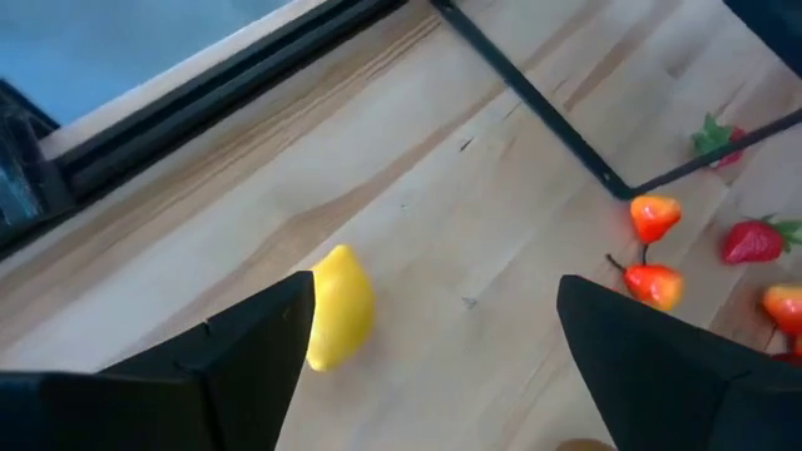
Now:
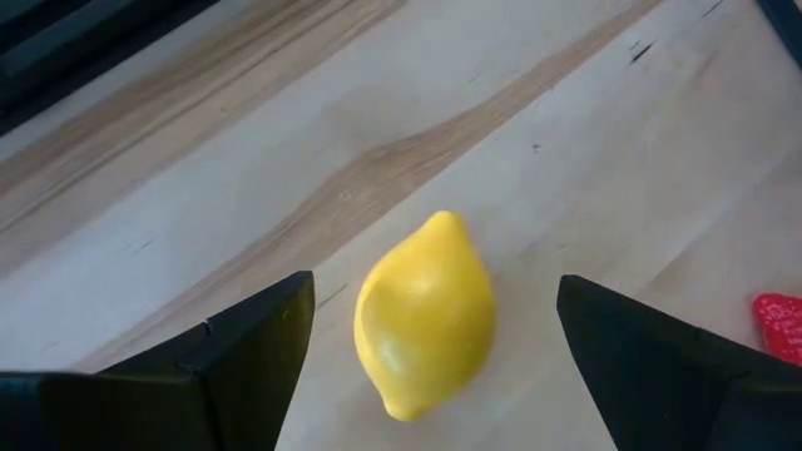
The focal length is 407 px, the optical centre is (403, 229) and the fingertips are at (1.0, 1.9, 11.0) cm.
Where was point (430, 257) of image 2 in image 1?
[333, 272]
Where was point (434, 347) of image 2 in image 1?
[337, 321]
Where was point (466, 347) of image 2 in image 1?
[357, 322]
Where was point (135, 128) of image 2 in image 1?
[149, 211]
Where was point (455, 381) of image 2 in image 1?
[351, 344]
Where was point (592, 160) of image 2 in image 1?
[440, 211]
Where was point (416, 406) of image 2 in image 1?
[329, 361]
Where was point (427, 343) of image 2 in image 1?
[333, 320]
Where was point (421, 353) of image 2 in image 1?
[329, 325]
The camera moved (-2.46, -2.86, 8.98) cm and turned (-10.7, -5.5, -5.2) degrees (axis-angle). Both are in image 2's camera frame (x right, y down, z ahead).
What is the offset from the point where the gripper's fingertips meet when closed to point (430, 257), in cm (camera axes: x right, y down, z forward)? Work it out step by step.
Same point in image 1: (333, 272)
Lens distortion: small
Corrected for the turn = (333, 272) rotated by (10.7, 5.5, 5.2) degrees = (373, 191)
Shift in y = 191 − 257 = -66 px
Pixels from centre = 191 − 229 = -38 px
Depth = (focal length × move down − pixels from centre × move ahead) / shift = (407 × (-2.86) − (-38) × 8.98) / (-66) = (-1164.02 − (-341.24)) / (-66) = -822.78 / (-66) = 12.5 cm
Right of the camera = (x − centre x) × depth / focal length = (430 − 403) × 12.5 / 407 = 0.8 cm
Down from the camera = (y − centre y) × depth / focal length = (257 − 229) × 12.5 / 407 = 0.9 cm
Offset = (right, down, depth) − fingertips = (0.8, 0.9, 12.5) − (1.0, 1.9, 11.0) = (-0.2, -1.0, 1.5) cm
Would the fingertips close on that exact spot? no
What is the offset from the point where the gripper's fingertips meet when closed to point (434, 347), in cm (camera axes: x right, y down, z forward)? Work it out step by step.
Same point in image 1: (337, 321)
Lens distortion: small
Corrected for the turn = (337, 321) rotated by (10.7, 5.5, 5.2) degrees = (373, 239)
Shift in y = 239 − 347 = -108 px
Pixels from centre = 239 − 229 = 10 px
Depth = (focal length × move down − pixels from centre × move ahead) / shift = (407 × (-2.86) − 10 × 8.98) / (-108) = (-1164.02 − 89.8) / (-108) = -1253.82 / (-108) = 11.6 cm
Right of the camera = (x − centre x) × depth / focal length = (434 − 403) × 11.6 / 407 = 0.9 cm
Down from the camera = (y − centre y) × depth / focal length = (347 − 229) × 11.6 / 407 = 3.4 cm
Offset = (right, down, depth) − fingertips = (0.9, 3.4, 11.6) − (1.0, 1.9, 11.0) = (-0.1, 1.5, 0.6) cm
Would the fingertips close on that exact spot? maybe
